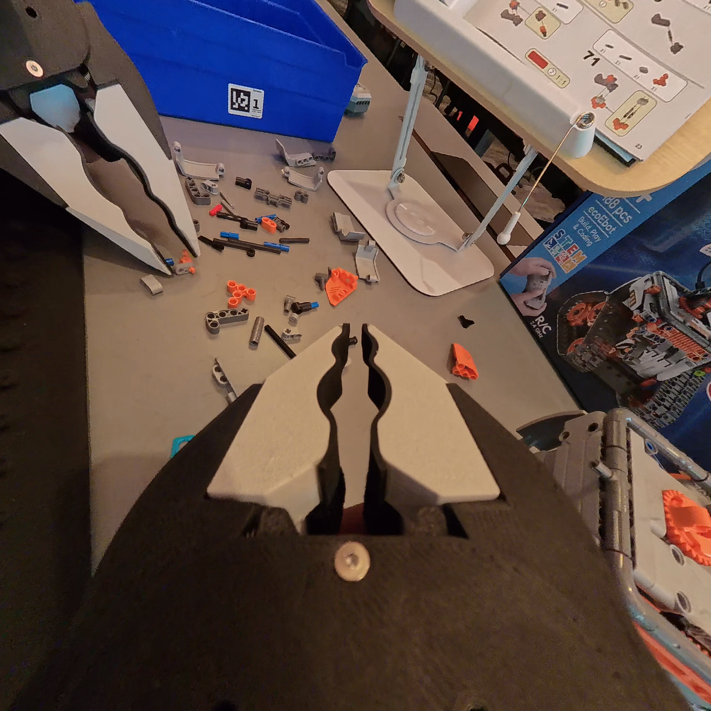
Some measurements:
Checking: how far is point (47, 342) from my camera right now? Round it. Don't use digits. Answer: sixteen centimetres
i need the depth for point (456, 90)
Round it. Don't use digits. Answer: two hundred seven centimetres
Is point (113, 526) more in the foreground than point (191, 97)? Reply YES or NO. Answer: YES
